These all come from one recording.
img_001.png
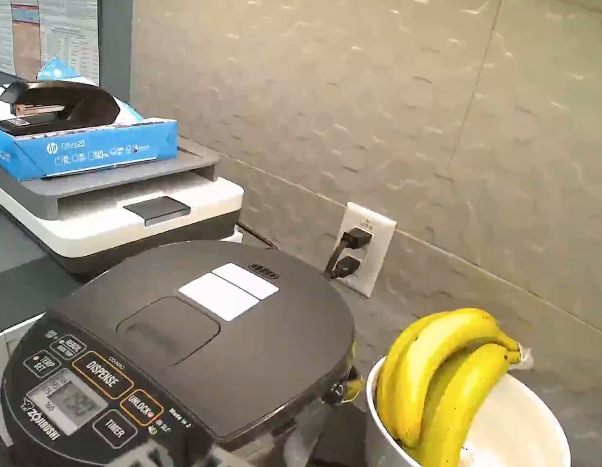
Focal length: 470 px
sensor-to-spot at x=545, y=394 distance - 583 mm
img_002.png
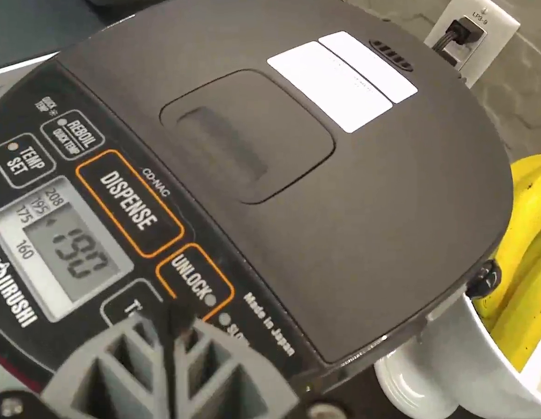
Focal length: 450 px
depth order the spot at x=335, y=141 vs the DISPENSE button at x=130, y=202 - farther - the spot at x=335, y=141
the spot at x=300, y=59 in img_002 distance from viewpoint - 222 mm
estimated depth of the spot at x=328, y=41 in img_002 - 240 mm
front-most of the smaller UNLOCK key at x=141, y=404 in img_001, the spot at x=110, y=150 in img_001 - the smaller UNLOCK key at x=141, y=404 in img_001
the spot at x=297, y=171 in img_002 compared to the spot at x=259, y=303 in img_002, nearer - the spot at x=259, y=303 in img_002
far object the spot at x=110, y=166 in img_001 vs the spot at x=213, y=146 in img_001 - the spot at x=213, y=146 in img_001
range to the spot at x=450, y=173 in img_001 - 602 mm
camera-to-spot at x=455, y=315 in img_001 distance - 536 mm
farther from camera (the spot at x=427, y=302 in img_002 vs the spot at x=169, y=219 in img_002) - the spot at x=427, y=302 in img_002
